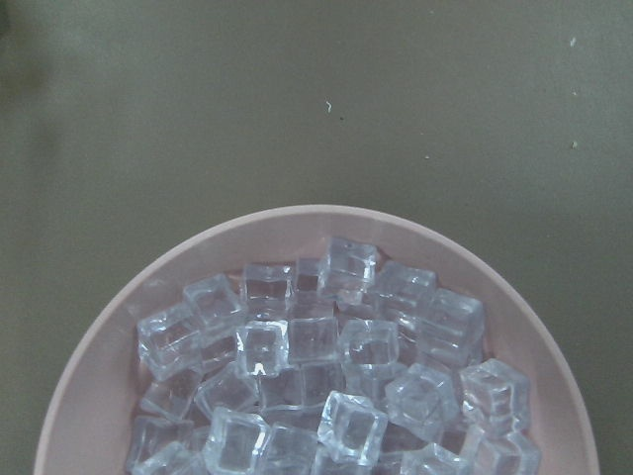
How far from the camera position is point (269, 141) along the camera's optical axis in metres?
0.288

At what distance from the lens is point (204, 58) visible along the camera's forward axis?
0.299 meters

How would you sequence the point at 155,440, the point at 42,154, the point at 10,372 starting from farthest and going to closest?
the point at 42,154 → the point at 10,372 → the point at 155,440

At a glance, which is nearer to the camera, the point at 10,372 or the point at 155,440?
the point at 155,440

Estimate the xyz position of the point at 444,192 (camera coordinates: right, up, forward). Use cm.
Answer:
(7.8, 2.9, 28.1)

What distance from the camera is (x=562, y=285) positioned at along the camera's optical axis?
26.9 cm

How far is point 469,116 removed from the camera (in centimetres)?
29.0

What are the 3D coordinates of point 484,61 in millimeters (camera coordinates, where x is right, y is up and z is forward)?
(108, 115, 297)

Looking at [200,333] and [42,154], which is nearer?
[200,333]

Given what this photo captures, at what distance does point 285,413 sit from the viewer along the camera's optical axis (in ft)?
0.679

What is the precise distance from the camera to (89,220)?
0.280 meters

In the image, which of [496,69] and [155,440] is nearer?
[155,440]

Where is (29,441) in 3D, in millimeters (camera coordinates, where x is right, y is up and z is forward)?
(-161, -113, 255)

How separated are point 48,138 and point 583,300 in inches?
13.38

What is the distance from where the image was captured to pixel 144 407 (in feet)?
0.666

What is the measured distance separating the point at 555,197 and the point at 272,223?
0.189m

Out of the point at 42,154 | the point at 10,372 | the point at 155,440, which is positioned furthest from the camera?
the point at 42,154

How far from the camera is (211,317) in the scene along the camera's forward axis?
0.211 m

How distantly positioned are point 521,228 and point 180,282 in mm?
198

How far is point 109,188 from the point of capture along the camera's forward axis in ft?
0.929

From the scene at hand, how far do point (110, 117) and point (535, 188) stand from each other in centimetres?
26.9

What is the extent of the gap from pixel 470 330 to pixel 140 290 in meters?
0.141
